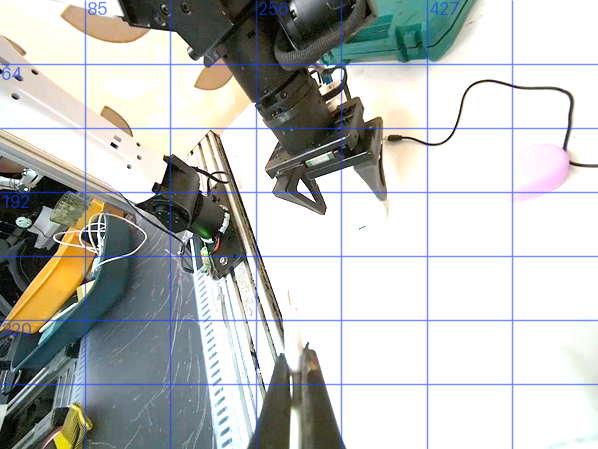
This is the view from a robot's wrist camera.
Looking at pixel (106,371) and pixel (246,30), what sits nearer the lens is pixel (246,30).
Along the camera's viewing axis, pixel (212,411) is 13.3 inches out.
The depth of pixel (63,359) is 22.7 inches.
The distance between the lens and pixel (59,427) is 19.7 inches.
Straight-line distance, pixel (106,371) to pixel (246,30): 24.0 inches.
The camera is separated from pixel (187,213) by 15.2 inches.
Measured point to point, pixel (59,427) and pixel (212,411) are 16.4 inches apart.
